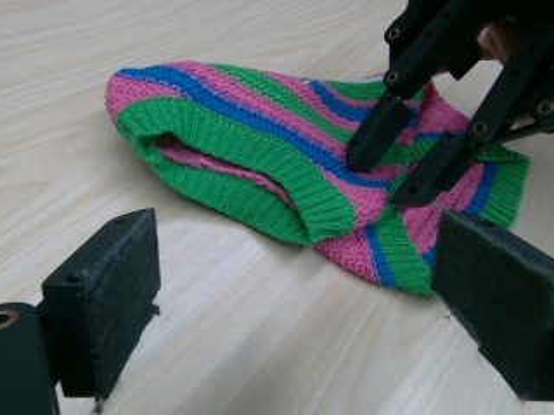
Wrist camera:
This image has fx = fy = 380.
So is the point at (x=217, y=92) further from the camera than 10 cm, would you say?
Yes.
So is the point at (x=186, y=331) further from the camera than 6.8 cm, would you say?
Yes.
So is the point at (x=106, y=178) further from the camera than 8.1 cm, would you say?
Yes.
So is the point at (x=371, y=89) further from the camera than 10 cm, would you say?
Yes.
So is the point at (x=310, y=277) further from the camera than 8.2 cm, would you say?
Yes.
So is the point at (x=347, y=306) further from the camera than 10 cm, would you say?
Yes.
